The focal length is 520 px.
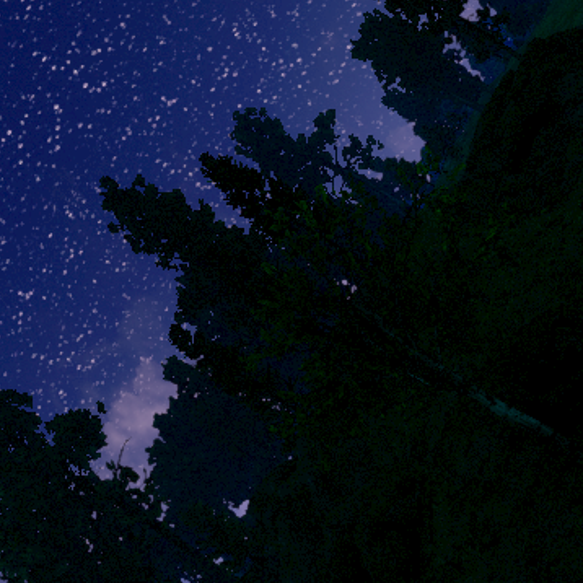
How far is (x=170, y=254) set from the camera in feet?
217

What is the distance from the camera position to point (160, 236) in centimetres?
6861

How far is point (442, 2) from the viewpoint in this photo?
56.9m

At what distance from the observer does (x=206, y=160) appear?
42.9 meters

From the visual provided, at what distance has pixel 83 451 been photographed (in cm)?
6831

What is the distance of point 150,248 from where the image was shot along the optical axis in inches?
2636

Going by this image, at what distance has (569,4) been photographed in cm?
6615
